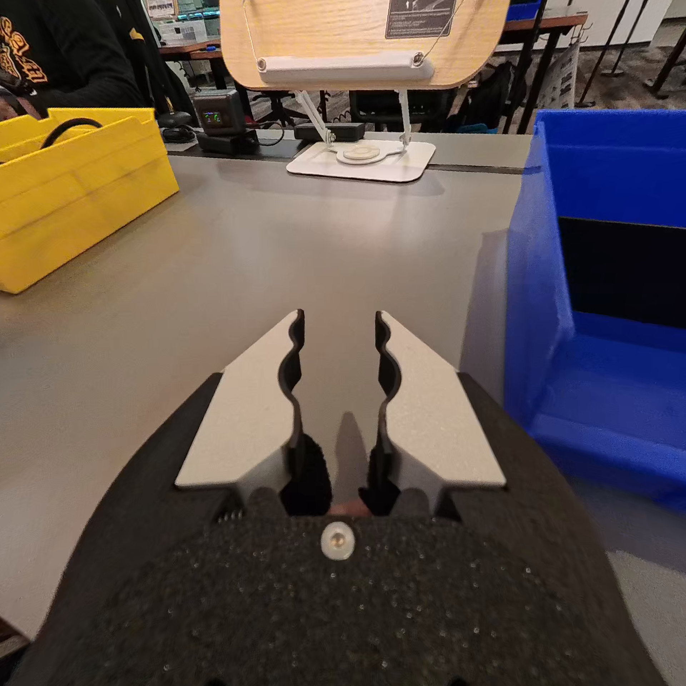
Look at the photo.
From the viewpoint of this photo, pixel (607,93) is 298.4 cm away.
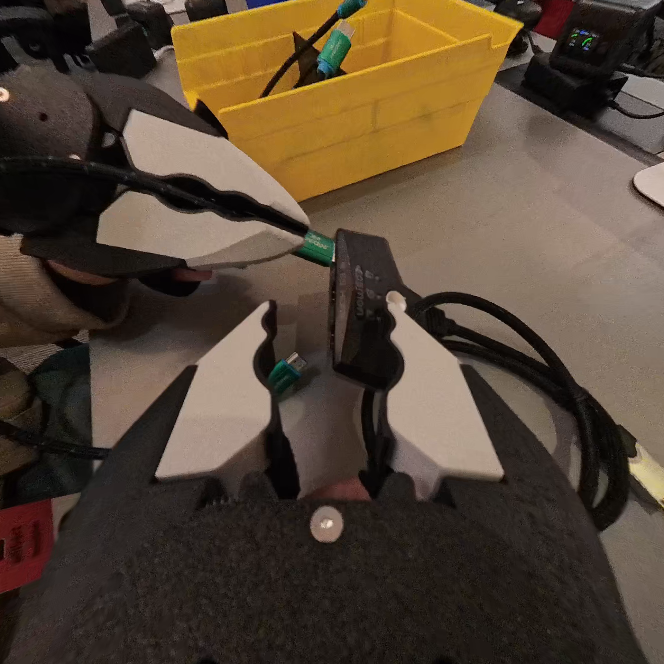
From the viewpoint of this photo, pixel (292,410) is 19.7 cm away.
